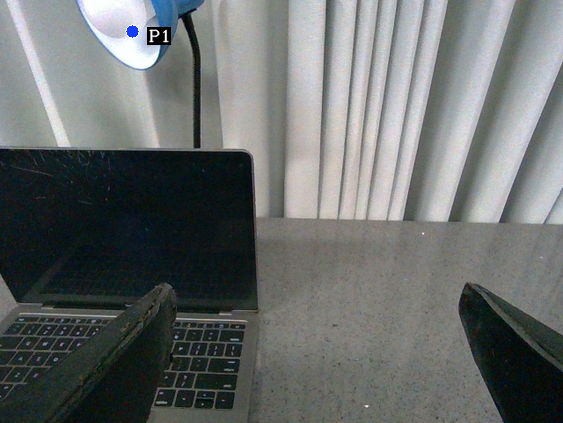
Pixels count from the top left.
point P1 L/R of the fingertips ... left
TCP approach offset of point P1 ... 31.3 centimetres
